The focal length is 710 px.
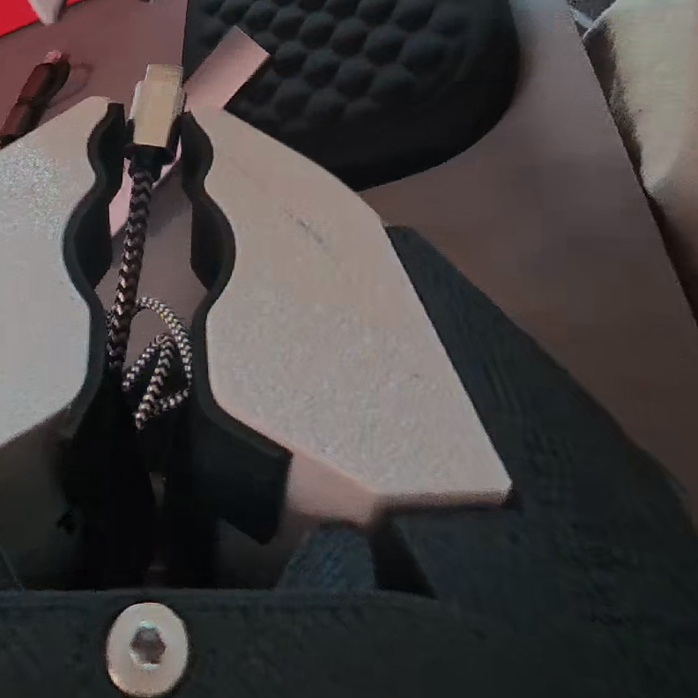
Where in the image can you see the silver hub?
[230, 71]

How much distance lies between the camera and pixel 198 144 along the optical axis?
4.19 inches

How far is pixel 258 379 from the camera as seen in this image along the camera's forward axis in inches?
3.04

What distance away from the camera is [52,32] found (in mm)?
365

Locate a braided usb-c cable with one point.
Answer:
(138, 241)

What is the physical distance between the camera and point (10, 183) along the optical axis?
90 millimetres
